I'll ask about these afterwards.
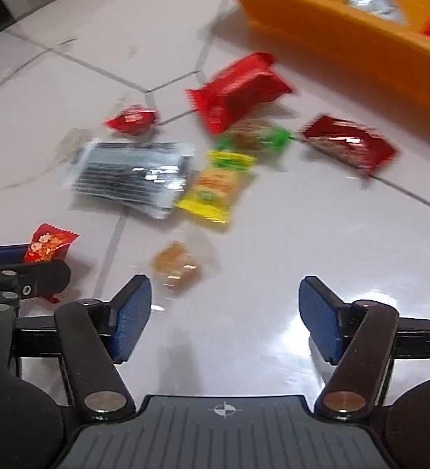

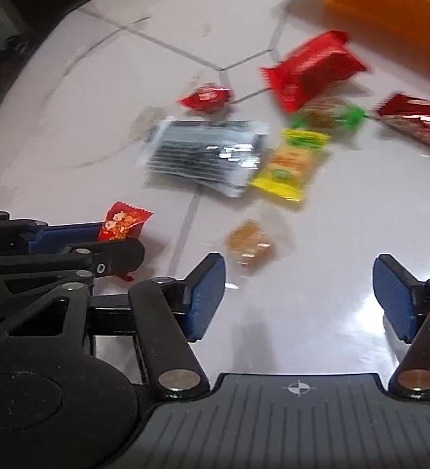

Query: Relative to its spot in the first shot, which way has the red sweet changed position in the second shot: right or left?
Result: Right
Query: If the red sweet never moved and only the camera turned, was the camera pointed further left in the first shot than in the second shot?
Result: No
